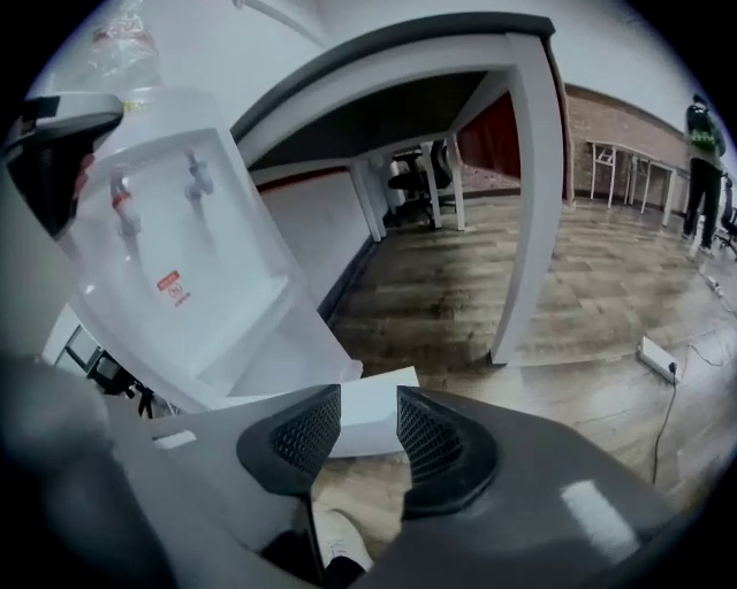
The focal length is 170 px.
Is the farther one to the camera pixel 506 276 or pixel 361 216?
pixel 361 216

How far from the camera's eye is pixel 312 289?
2.492ft

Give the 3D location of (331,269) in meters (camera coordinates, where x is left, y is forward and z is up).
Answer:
(0.193, 0.885, 0.132)

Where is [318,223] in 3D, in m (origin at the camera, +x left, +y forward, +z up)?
(0.249, 0.814, 0.357)

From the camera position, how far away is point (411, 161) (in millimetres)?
1229

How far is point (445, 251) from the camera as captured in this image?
3.239ft

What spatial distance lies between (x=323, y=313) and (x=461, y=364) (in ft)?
2.015

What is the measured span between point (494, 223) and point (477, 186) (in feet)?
3.415

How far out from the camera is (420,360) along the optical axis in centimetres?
55.7

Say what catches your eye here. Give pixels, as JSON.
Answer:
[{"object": "open cabinet door", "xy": [372, 423]}]

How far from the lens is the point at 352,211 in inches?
44.08

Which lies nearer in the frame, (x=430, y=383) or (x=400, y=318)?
(x=430, y=383)

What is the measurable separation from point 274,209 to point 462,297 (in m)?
0.849

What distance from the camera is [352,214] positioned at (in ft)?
3.686

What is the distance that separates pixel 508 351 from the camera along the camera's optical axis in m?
0.423

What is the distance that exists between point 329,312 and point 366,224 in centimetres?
79.5

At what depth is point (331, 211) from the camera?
2.964 ft

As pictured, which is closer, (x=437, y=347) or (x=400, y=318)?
(x=437, y=347)
